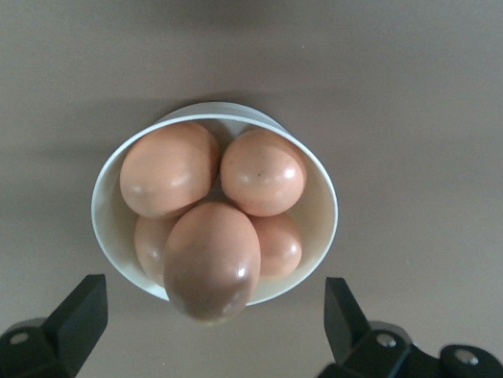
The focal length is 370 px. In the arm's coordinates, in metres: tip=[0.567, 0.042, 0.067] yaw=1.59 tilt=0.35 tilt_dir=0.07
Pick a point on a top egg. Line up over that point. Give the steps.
Top egg: pixel (211, 259)
Spot straight below the gripper: (219, 286)
Offset right in the picture ≈ -0.003 m
Offset up in the picture ≈ 0.019 m
Picture right, in the arm's axes = (cos(yaw), sin(yaw)) = (cos(1.59), sin(1.59)) = (-0.019, 1.000)
Picture up, in the arm's axes = (-sin(yaw), cos(yaw)) = (-1.000, -0.019)
Move = offset right × picture right + offset up × picture up = -0.003 × (-0.019, 1.000) + 0.019 × (-1.000, -0.019) = (-0.019, -0.003) m
Target = tip + move = (0.567, 0.042) + (-0.019, -0.003) = (0.548, 0.039) m
Distance to move = √((-0.019)² + (-0.003)²) = 0.019 m
Lined up to begin with (within 0.02 m)? 0.019 < 0.02, so yes
